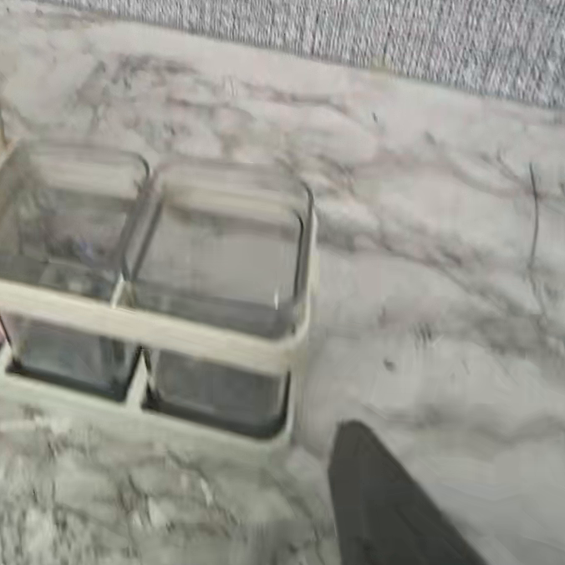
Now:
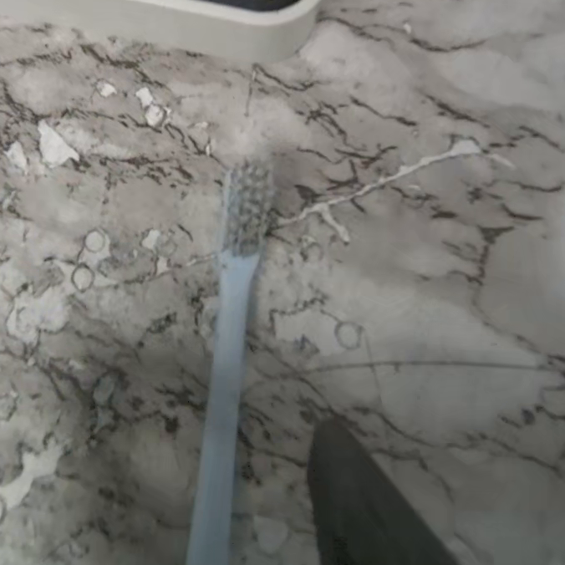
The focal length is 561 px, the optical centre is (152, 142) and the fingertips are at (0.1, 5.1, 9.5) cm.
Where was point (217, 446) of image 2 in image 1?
out of view
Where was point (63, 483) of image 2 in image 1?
out of view
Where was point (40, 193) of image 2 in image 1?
[149, 543]
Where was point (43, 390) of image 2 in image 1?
out of view
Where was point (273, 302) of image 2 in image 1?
out of view
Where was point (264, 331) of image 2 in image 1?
out of view
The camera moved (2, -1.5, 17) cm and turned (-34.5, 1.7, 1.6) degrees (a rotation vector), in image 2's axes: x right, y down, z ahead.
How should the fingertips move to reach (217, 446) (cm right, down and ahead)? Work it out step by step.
Same point in image 1: out of view, so can't triangulate
Estimated depth ≈ 11.7 cm
Right of the camera ≈ 1.4 cm
Down from the camera ≈ 5.9 cm
Offset = (right, down, depth) - fingertips = (1.4, 5.9, 11.7) - (0.1, 5.1, 9.5) = (1.3, 0.8, 2.2) cm
Between the fingers? no
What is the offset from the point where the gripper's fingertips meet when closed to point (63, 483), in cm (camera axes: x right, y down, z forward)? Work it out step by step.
Same point in image 1: out of view, so can't triangulate
Estimated depth ≈ 11.7 cm
Right of the camera ≈ -1.8 cm
Down from the camera ≈ 6.7 cm
Offset = (right, down, depth) - fingertips = (-1.8, 6.7, 11.7) - (0.1, 5.1, 9.5) = (-1.9, 1.6, 2.2) cm
Between the fingers? no
